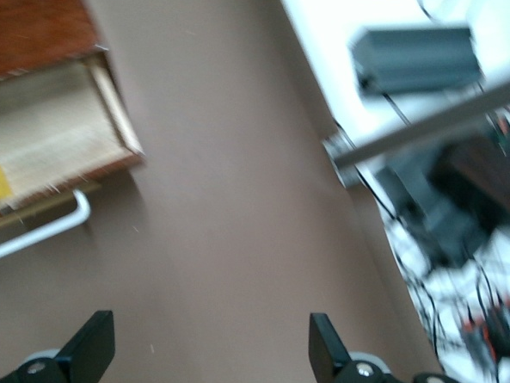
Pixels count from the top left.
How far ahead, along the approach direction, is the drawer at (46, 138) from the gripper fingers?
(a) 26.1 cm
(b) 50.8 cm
(a) 26.1 cm
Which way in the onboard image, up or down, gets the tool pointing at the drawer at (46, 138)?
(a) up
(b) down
(a) up
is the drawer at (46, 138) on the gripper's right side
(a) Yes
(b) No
(b) No
